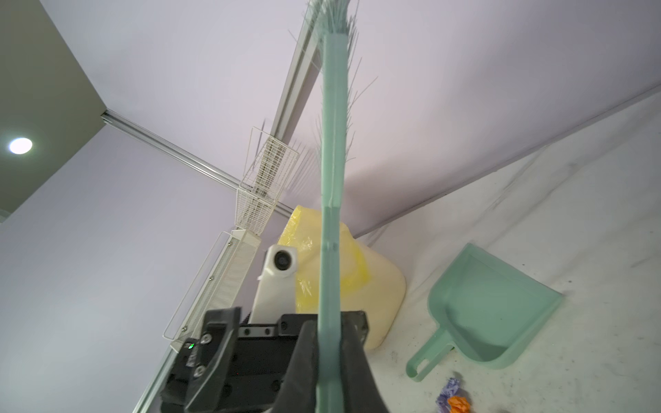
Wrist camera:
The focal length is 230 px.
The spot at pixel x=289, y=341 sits 9.1 inches from the camera.
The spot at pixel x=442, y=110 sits 15.6 inches from the camera.
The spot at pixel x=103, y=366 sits 23.9 inches from the camera.
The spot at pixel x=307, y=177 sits 27.4 inches from the camera.
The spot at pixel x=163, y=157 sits 31.6 inches from the camera.
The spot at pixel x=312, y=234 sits 16.3 inches from the camera.
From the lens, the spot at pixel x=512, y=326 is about 11.4 inches away.
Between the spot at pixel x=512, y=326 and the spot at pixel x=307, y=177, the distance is 21.3 inches.
